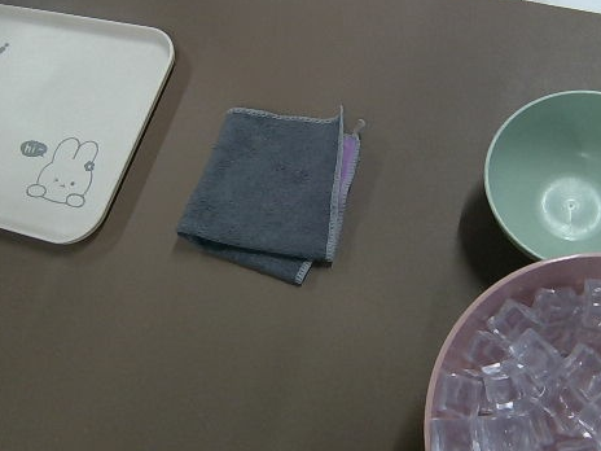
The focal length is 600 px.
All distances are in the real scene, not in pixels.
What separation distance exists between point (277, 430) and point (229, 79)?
0.996 feet

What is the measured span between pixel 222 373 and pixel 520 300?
0.726 feet

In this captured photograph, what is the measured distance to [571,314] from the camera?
361 mm

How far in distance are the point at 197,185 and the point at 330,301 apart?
5.86 inches

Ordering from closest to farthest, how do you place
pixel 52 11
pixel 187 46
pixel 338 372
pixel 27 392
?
pixel 338 372, pixel 27 392, pixel 187 46, pixel 52 11

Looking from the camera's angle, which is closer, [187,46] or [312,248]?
[312,248]

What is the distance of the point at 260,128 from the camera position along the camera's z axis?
1.665ft

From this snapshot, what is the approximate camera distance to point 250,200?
19.18 inches

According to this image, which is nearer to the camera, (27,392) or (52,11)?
(27,392)

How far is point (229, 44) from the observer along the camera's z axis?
0.558 meters

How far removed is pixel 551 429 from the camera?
0.353m

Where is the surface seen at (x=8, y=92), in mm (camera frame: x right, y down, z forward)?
(-285, -130, 589)

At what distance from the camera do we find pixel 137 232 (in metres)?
0.508

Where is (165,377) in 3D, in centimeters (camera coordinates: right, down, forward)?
(-10.1, 11.4, 46.0)

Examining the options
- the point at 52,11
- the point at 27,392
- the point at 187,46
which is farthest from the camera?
the point at 52,11

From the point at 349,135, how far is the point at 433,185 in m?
0.080

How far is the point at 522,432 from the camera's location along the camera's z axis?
0.334m

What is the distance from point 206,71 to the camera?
552 mm

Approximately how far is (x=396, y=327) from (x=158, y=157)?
25.4 cm

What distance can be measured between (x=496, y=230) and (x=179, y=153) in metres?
0.275

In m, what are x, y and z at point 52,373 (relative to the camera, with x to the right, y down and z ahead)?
(-0.192, 0.115, 0.480)

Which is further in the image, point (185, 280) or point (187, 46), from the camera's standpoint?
point (187, 46)

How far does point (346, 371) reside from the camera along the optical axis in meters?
0.435
